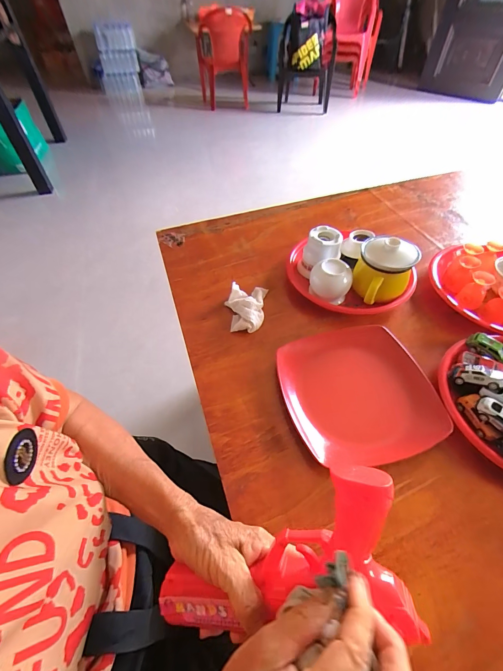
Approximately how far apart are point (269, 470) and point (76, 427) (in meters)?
0.231

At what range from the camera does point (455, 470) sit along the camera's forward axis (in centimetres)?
38.7

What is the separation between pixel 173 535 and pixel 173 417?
777mm

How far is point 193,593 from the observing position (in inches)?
10.01

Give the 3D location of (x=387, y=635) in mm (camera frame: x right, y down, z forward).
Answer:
(84, 184, 187)

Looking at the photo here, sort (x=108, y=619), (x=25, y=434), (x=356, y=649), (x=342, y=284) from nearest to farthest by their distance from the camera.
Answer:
(x=356, y=649)
(x=25, y=434)
(x=108, y=619)
(x=342, y=284)

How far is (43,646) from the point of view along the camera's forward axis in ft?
0.687

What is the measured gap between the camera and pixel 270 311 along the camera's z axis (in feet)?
1.832

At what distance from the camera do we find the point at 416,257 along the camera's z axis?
0.510 metres

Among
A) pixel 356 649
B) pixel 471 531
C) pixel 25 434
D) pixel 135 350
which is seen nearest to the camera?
pixel 356 649

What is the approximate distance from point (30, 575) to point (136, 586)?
0.563 feet

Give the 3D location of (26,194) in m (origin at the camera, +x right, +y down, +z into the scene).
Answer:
(-1.371, -0.858, 1.858)

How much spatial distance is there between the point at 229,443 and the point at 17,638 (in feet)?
0.832

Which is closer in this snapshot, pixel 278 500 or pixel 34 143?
pixel 278 500

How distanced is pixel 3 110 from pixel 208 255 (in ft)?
5.735

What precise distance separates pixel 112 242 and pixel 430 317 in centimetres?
160.8

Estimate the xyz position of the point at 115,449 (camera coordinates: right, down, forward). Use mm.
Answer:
(-139, 117, 311)

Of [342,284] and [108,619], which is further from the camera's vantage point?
[342,284]

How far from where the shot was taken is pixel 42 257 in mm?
1800

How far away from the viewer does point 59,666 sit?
0.713 feet

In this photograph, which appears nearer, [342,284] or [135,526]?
[135,526]

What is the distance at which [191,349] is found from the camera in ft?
1.670

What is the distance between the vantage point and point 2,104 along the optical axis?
1.529 metres
